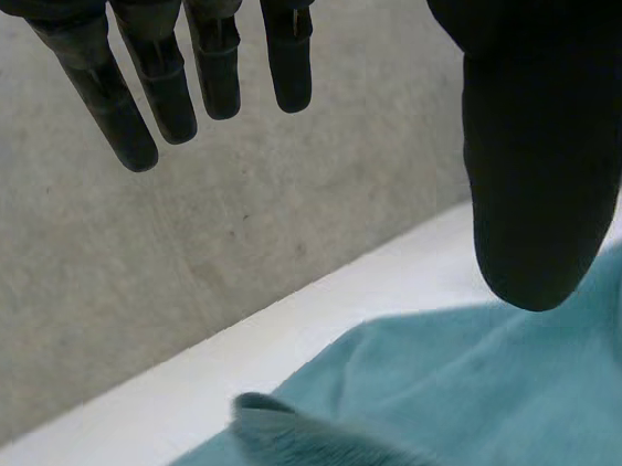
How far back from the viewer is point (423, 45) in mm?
978

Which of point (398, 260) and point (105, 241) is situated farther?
point (398, 260)

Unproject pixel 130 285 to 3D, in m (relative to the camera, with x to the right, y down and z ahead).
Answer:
(-0.287, 0.084, 0.679)

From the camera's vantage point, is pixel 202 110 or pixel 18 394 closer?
pixel 18 394

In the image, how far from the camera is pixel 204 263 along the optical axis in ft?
2.42

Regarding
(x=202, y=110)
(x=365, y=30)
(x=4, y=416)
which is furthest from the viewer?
(x=365, y=30)

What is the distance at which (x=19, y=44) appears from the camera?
608 millimetres

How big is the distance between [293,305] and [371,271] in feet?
0.50

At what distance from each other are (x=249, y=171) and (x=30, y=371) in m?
0.46

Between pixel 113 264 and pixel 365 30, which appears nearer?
pixel 113 264

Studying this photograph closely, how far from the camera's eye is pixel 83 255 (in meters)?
0.65

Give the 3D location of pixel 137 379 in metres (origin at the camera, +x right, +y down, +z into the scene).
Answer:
(-0.272, 0.230, 0.664)

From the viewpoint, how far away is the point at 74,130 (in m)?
0.64

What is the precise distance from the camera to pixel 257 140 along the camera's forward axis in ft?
2.58

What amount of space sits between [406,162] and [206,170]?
44.4 centimetres

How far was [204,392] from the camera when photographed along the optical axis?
549mm

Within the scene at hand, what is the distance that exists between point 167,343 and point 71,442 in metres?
0.20

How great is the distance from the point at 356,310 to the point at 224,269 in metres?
0.26

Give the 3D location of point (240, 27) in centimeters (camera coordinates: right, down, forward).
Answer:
(-12.6, -36.7, 77.3)

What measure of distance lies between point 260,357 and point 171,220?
0.28 meters

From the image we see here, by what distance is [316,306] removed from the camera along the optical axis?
70.5 centimetres

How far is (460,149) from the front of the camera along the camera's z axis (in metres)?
1.03

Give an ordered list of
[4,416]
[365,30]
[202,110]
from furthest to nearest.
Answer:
1. [365,30]
2. [202,110]
3. [4,416]
